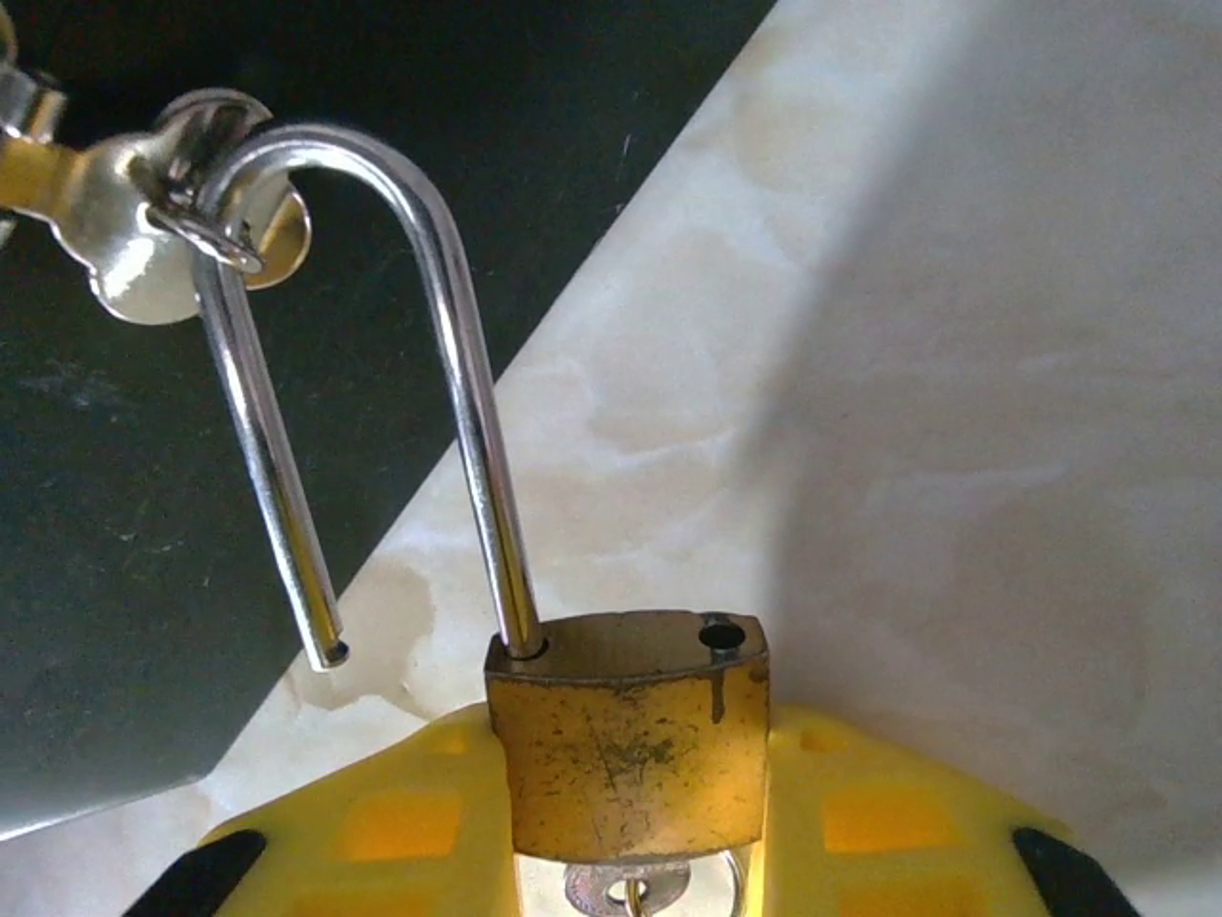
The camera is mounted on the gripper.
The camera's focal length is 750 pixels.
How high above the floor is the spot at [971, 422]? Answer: It's 0 mm up.
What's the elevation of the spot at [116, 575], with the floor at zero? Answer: It's 38 mm up.
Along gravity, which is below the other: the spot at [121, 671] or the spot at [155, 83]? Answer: It's the spot at [121, 671].
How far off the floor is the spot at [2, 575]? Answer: It's 51 mm up.
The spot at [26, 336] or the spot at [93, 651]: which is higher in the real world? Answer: It's the spot at [26, 336].
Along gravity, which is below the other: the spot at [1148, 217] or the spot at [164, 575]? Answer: The spot at [1148, 217] is lower.
